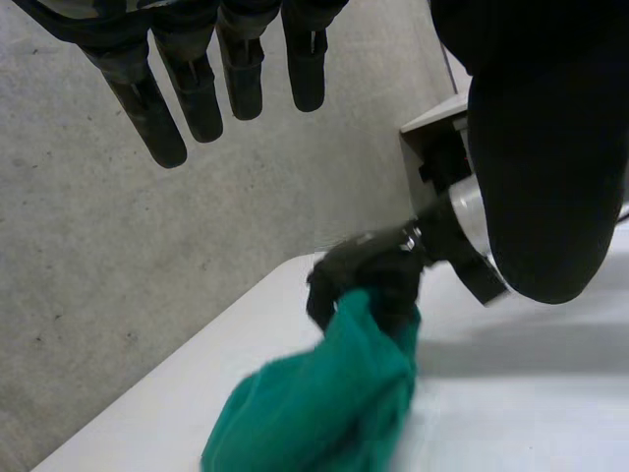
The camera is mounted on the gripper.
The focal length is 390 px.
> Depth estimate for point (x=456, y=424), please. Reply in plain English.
From the viewpoint of this photo, point (x=456, y=424) is 32.0 centimeters away.
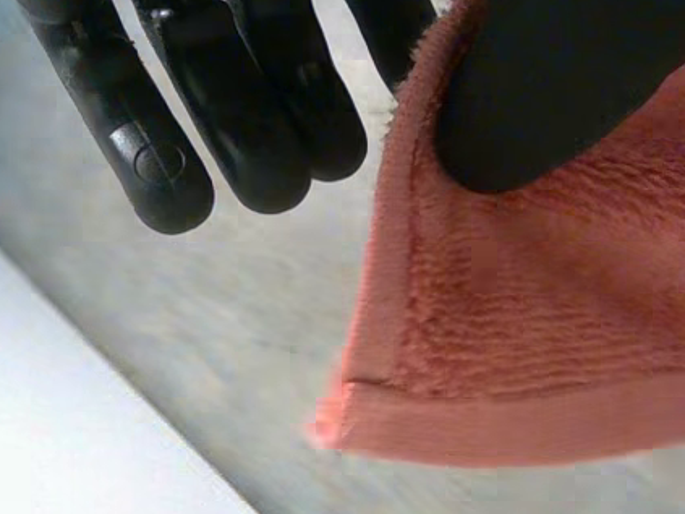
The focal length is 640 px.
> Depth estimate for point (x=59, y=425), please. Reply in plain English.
From the viewpoint of this photo, point (x=59, y=425) is 65.6 centimeters away.
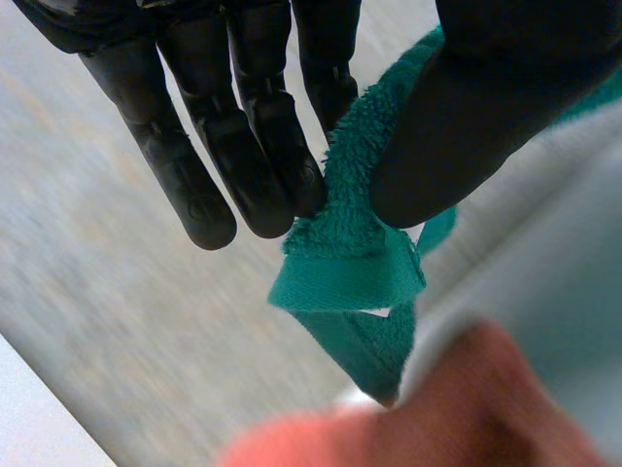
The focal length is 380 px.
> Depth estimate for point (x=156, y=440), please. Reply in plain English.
From the viewpoint of this photo, point (x=156, y=440) is 52.2 centimeters away.
